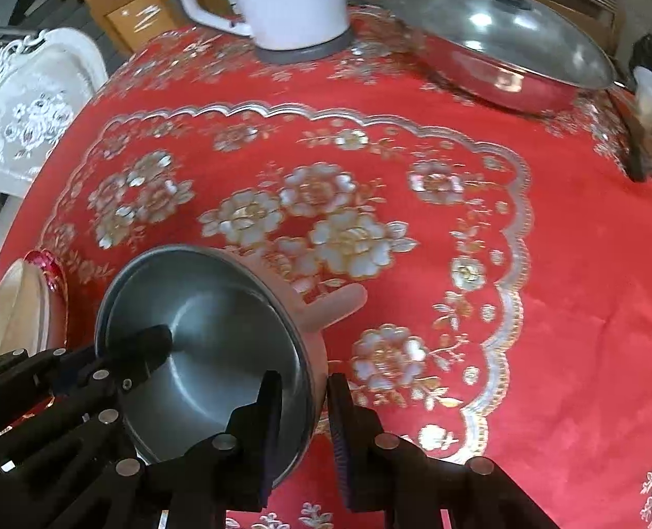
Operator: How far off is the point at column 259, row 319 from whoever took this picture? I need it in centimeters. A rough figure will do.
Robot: Approximately 14 cm
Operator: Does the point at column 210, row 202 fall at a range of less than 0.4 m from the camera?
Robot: Yes
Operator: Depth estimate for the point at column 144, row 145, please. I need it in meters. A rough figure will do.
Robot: Approximately 0.33 m
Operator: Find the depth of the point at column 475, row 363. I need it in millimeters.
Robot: Approximately 192 mm
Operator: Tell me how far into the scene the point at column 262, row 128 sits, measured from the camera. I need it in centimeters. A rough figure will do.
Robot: Approximately 30 cm
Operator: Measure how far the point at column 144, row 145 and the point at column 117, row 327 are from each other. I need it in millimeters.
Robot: Approximately 310 mm
